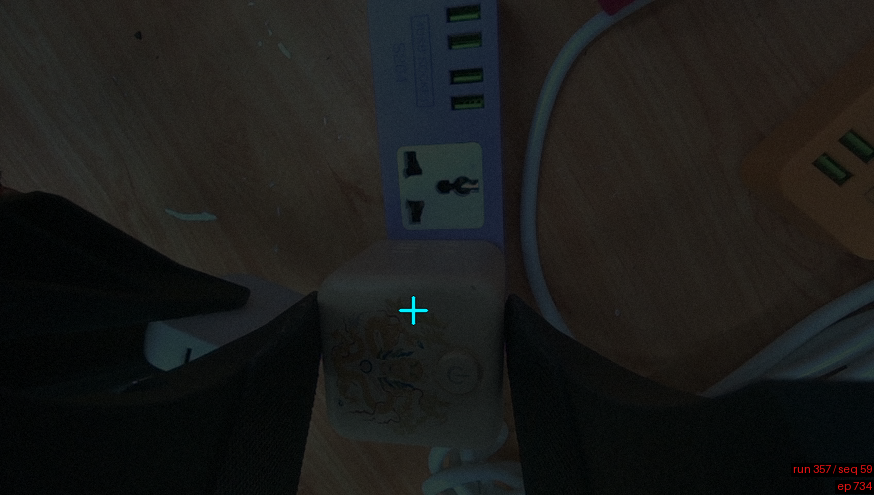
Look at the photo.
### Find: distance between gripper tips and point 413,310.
~0.022 meters.

